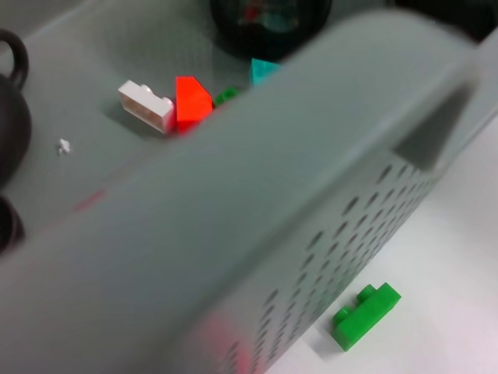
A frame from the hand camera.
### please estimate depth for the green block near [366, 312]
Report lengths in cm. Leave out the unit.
20.8

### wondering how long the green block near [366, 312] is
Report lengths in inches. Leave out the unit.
1.4

